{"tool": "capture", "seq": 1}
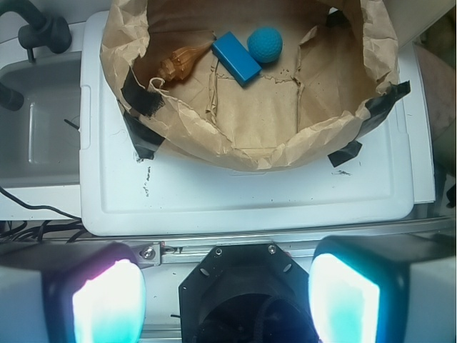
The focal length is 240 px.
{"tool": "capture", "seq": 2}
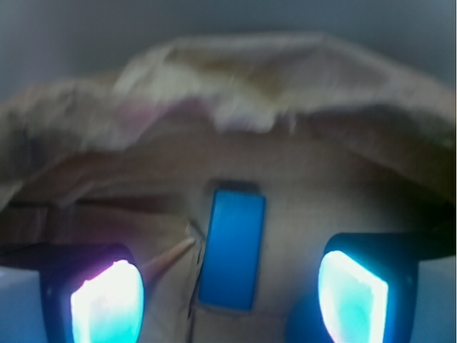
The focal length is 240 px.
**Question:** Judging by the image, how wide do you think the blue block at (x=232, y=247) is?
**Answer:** Approx. 3.0 cm

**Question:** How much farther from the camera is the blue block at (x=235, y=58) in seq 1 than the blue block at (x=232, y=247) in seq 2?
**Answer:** 14.2 cm

